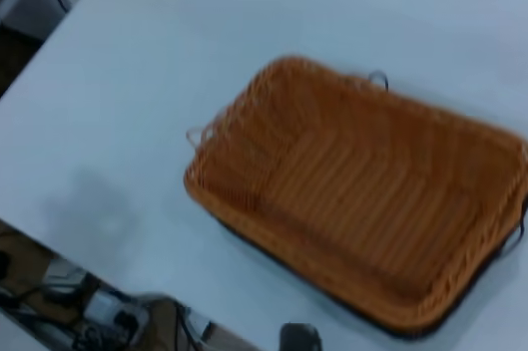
**Question:** What's the minimum gripper opening that fits around the brown basket at (362, 186), in meters?
**Answer:** 0.197 metres

**Question:** How far off is the brown basket at (362, 186) from whoever took this picture, in meters?
**Answer:** 0.651 metres

